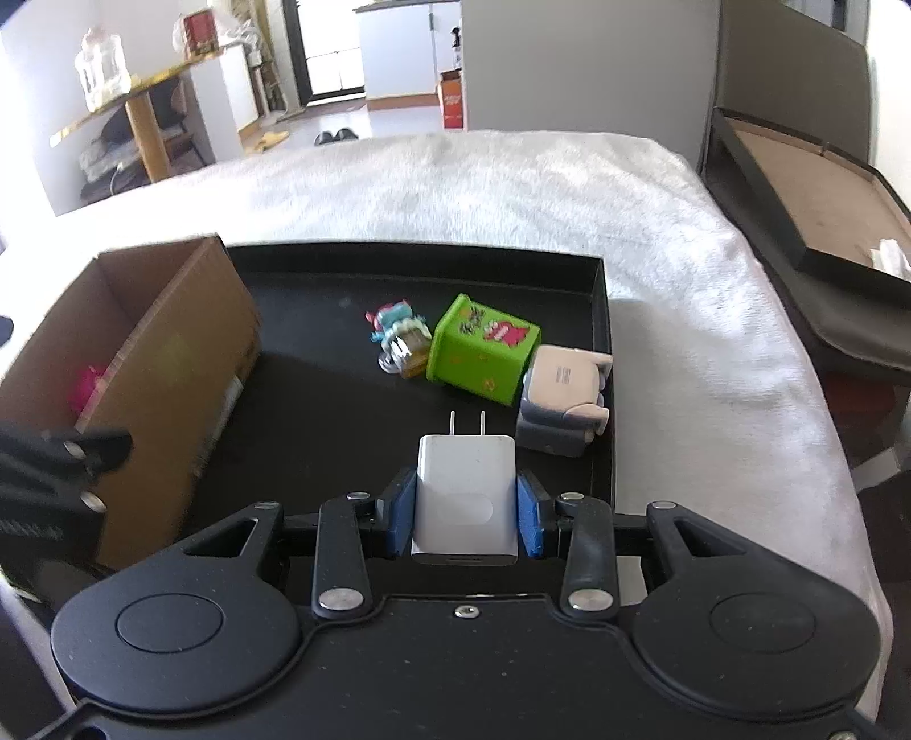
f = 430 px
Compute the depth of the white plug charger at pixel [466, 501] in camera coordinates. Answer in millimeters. about 123 mm
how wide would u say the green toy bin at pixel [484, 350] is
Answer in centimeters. about 4.9 cm
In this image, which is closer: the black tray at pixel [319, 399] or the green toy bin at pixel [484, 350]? the green toy bin
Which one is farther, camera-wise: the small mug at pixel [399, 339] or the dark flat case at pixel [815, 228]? the dark flat case
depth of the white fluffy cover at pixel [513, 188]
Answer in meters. about 0.426 m
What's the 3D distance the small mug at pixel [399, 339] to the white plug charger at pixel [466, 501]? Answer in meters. about 0.147 m
